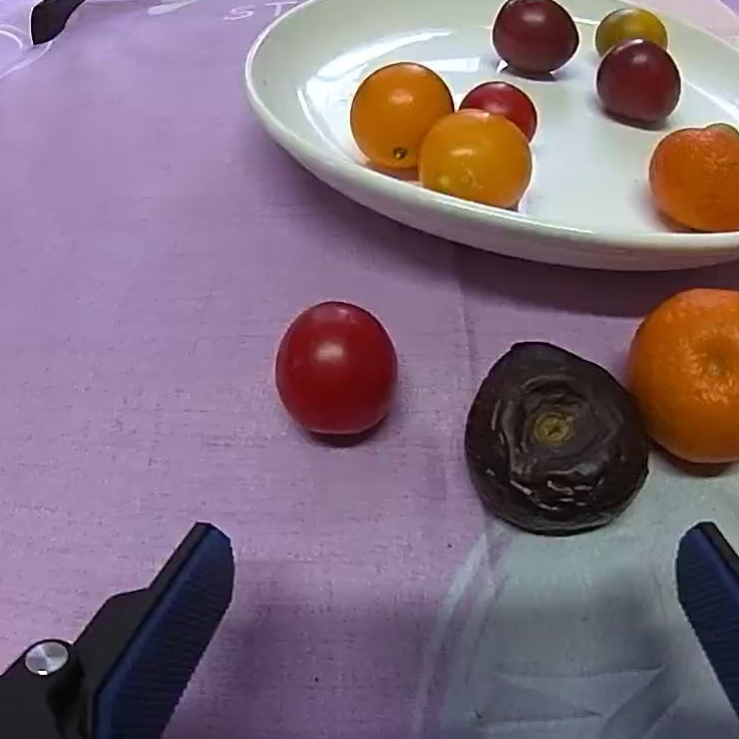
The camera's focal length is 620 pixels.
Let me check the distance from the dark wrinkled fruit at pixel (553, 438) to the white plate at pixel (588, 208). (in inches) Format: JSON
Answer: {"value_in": 4.2}
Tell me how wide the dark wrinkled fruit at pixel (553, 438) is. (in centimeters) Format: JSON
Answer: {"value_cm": 4.5}
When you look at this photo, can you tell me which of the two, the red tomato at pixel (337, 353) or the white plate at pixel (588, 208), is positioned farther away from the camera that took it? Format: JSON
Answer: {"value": "white plate"}
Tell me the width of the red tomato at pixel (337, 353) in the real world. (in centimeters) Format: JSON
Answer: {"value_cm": 2.9}
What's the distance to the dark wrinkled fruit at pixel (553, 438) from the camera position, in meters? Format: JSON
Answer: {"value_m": 0.141}
